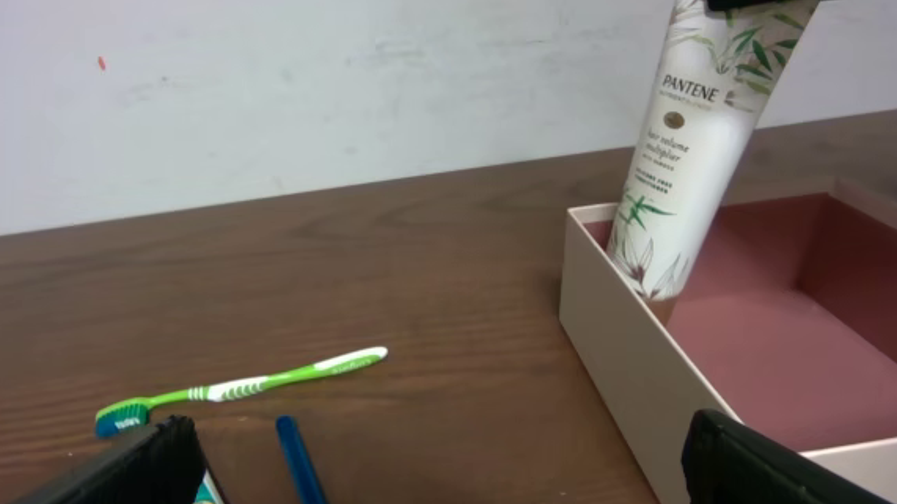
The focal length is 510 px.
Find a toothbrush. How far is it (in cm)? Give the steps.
Pixel: (123, 415)
Edges: (97, 424), (380, 347)
Size in the image = sqrt((380 - 97)^2 + (424 - 347)^2) = 293 px
True size ≈ 18.1 cm
Distance = focal length * true size / size in the image = 510 * 18.1 / 293 = 31.5 cm
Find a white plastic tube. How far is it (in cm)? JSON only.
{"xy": [728, 51], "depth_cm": 21.5}
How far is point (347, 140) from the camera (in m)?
0.584
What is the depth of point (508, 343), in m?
0.359
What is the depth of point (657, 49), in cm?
59.3
